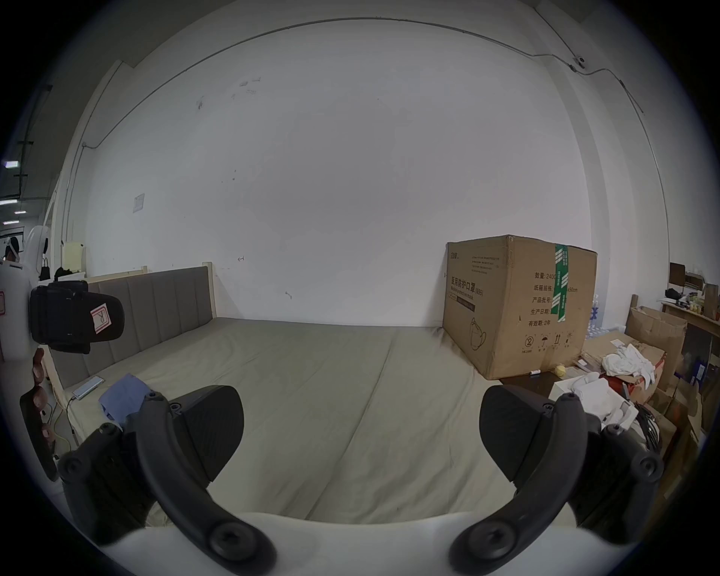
In the actual world, the spot at (x=225, y=127) is how far from the spot at (x=413, y=153)? -> Around 54.6 inches, point to point.
Say the depth of the spot at (x=208, y=239). -> Somewhere near 47.8 inches.
How far back from the lens is the spot at (x=410, y=359)? -> Roughly 31.8 inches.
what is distance between the spot at (x=410, y=359) and the spot at (x=374, y=279) -> That's roughly 20.9 inches.
depth from camera for the spot at (x=210, y=265) -> The depth is 48.4 inches.
